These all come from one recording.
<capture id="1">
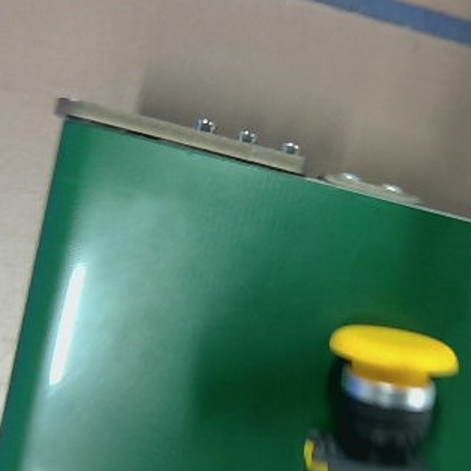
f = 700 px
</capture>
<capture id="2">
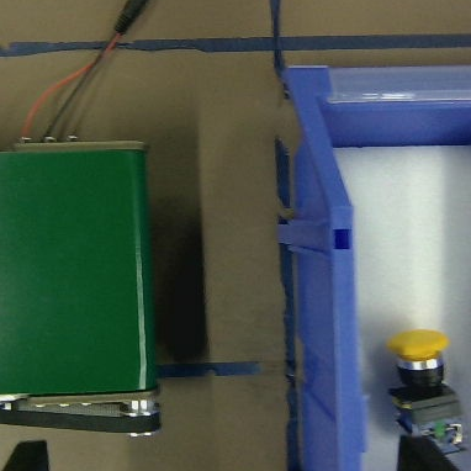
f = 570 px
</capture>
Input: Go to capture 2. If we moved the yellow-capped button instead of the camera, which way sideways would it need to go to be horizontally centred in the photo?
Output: Left.
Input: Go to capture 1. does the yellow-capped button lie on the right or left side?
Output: Right.
